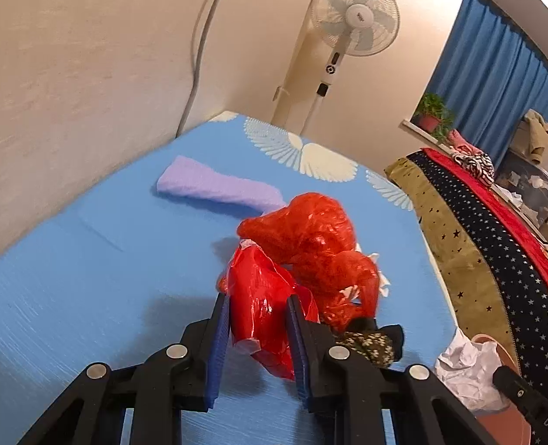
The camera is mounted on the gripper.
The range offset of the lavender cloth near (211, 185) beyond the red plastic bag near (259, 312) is nineteen centimetres.
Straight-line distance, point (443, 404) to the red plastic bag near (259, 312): eight centimetres.
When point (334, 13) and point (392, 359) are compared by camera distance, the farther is point (334, 13).
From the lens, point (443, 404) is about five centimetres away.
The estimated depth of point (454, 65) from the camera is one hundred sixty-two centimetres.
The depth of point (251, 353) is eleven centimetres.
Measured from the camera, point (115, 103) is twenty-two centimetres away.
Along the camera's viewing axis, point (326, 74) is one hundred twenty-one centimetres out.
